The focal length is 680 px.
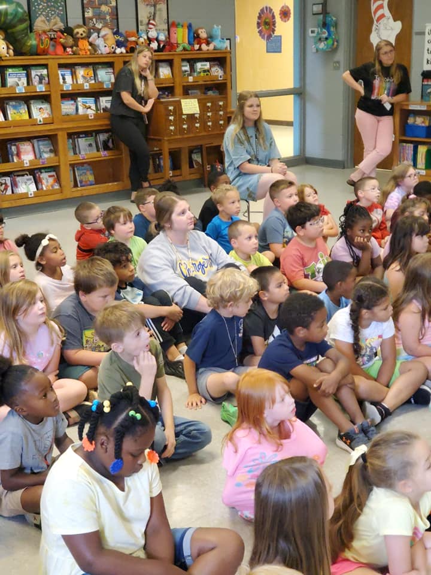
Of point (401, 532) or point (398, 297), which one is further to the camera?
point (398, 297)

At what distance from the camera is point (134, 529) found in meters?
1.67

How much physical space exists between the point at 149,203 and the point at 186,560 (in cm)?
292

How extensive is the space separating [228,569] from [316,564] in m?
0.28

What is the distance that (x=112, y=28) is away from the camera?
6.89 meters

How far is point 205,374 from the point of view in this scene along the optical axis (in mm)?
2918

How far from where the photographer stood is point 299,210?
12.5 ft

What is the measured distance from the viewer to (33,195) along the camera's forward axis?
6.64 metres

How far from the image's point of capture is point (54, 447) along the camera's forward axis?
8.70 ft

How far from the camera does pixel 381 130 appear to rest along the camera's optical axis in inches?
271

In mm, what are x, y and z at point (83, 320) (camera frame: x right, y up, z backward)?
(-570, -141, -2941)

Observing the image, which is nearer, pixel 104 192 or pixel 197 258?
pixel 197 258

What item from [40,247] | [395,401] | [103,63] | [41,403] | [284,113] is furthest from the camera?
[284,113]

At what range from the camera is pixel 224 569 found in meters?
1.72

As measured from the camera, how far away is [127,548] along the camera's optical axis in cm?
167

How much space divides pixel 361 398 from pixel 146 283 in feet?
4.29

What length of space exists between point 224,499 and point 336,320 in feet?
3.16

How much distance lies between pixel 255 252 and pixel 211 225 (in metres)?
0.56

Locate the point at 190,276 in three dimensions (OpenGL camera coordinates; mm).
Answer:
(-133, 58, -3561)

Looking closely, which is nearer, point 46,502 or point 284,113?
point 46,502

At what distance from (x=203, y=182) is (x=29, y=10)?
258cm

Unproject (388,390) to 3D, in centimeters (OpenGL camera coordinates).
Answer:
(72, -43, -282)

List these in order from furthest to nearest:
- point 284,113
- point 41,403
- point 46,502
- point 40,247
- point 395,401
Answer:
point 284,113, point 40,247, point 395,401, point 41,403, point 46,502
